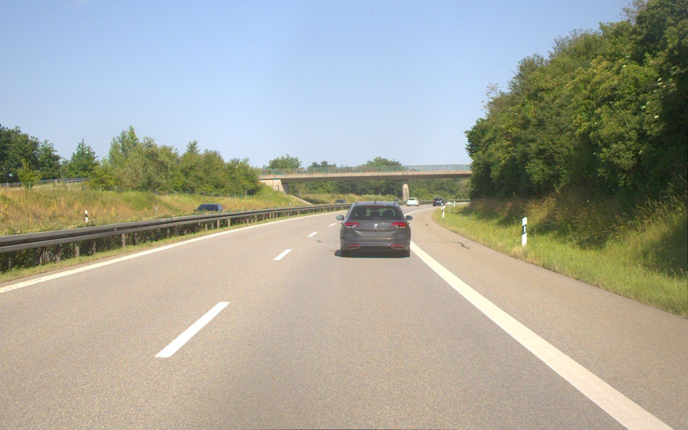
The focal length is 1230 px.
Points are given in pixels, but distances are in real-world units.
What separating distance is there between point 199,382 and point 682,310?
9.10m

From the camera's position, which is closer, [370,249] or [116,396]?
[116,396]

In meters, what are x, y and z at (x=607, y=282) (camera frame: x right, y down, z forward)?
(4.65, 1.25, 21.45)

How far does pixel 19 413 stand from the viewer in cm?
851

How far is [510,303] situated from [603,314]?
5.63 feet

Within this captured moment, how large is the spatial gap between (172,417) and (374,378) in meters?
2.41

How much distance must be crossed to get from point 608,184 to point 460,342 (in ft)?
117

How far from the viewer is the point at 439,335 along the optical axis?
13.6m

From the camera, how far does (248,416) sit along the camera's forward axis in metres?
8.46

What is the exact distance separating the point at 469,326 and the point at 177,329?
3.46 m

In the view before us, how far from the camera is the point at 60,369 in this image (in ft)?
34.7

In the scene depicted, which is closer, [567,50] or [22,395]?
[22,395]

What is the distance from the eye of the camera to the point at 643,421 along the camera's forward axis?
8512 millimetres

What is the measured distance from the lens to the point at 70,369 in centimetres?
1060

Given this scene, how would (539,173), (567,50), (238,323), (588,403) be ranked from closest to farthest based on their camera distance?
(588,403) < (238,323) < (539,173) < (567,50)

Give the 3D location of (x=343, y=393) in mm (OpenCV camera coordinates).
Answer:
(13, 1416, 9564)

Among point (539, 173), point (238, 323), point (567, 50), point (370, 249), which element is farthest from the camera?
point (567, 50)

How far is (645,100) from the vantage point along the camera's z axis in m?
41.1

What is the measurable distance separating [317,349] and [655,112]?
28299 millimetres

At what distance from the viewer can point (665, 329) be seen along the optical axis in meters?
14.4

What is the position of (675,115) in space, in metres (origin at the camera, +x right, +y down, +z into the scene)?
(9.59, -2.72, 35.24)

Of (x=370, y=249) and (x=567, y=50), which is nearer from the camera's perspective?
(x=370, y=249)

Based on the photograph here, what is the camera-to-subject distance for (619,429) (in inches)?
320
